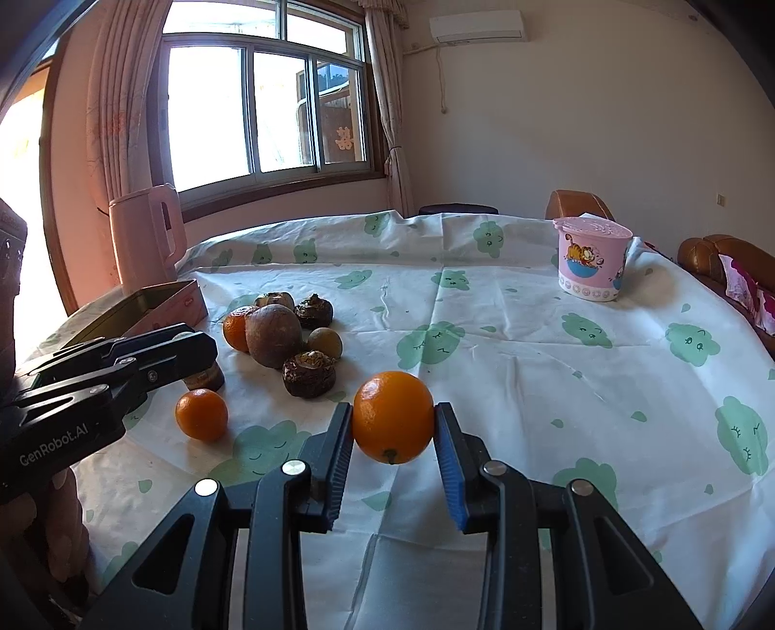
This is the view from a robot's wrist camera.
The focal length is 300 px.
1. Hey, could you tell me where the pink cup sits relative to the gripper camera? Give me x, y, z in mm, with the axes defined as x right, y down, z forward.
[218, -94, 255]
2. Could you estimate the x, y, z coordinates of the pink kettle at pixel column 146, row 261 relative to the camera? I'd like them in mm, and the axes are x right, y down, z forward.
[-479, -142, 424]
